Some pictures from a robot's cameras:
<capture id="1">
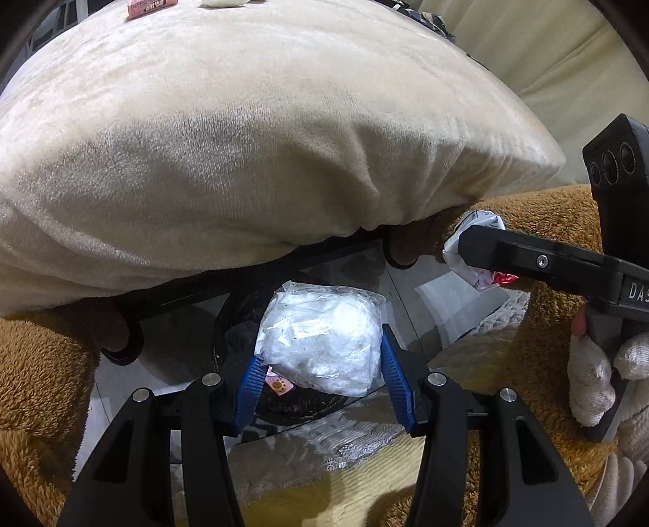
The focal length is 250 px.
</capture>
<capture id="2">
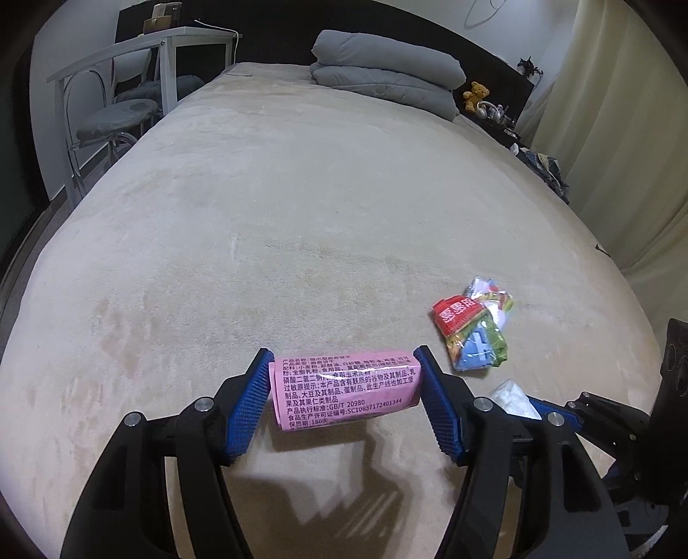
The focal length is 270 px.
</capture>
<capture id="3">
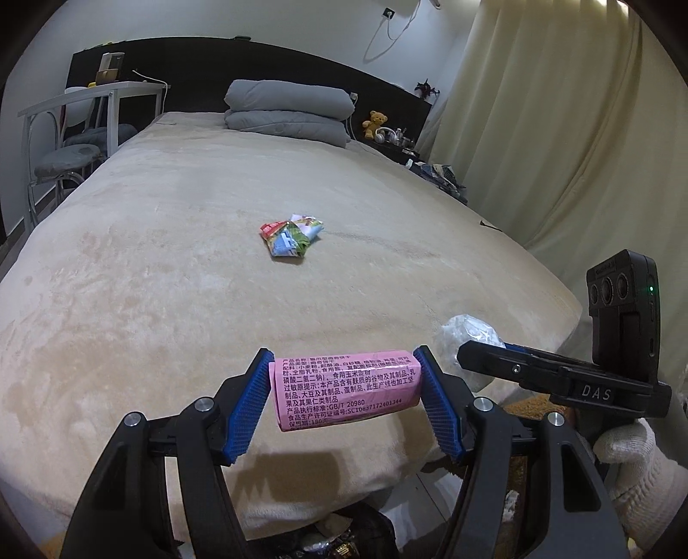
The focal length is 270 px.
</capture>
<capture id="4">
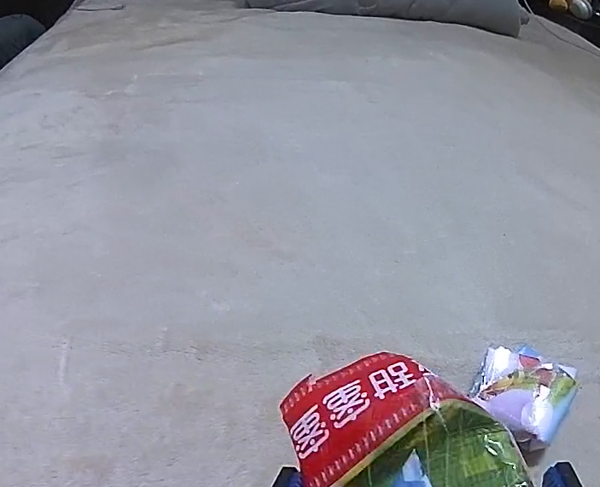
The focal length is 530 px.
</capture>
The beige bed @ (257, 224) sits 0.357 m from the camera.
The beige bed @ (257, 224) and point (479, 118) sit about 0.343 m from each other.
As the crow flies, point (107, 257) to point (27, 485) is 0.155 m.
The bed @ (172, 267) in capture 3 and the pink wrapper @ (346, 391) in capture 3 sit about 0.258 m from each other.
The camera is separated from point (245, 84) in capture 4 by 0.612 m.
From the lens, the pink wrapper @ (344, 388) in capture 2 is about 0.099 m away.
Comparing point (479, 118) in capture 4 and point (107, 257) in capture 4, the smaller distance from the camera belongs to point (107, 257) in capture 4.
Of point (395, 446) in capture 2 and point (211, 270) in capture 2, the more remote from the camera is point (211, 270) in capture 2.
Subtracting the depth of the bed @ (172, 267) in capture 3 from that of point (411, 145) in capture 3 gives 1.856 m.
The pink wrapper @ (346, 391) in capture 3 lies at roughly 0.098 m from the camera.
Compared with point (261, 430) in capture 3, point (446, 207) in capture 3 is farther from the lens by 0.786 m.
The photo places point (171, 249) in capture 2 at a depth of 0.181 m.
